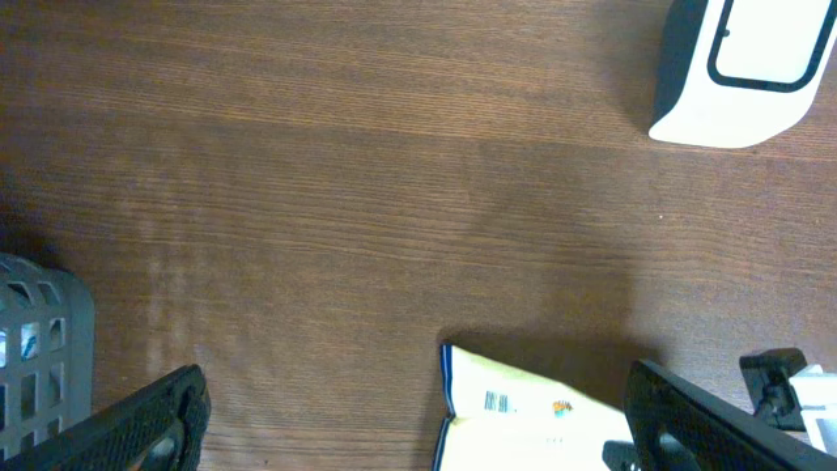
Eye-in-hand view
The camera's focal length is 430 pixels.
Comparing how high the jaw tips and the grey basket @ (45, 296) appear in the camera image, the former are lower.
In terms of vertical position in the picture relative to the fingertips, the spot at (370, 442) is further down.
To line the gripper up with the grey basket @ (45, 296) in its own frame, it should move 260 mm left and 93 mm down.
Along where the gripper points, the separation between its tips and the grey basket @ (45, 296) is 172 mm.
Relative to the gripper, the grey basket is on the left.
